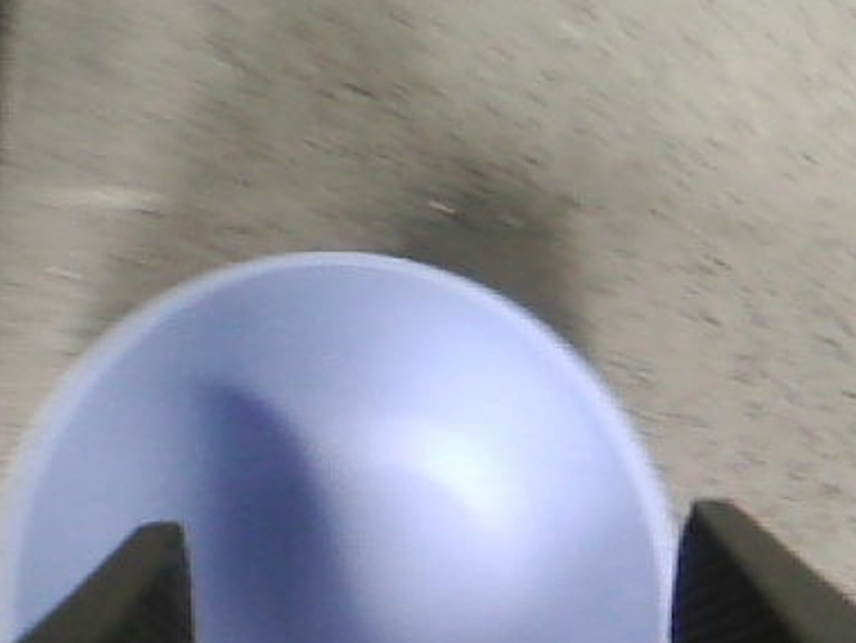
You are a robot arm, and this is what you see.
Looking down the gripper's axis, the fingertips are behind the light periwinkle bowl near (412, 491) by 15.6 centimetres.
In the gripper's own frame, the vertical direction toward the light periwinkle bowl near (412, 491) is down.
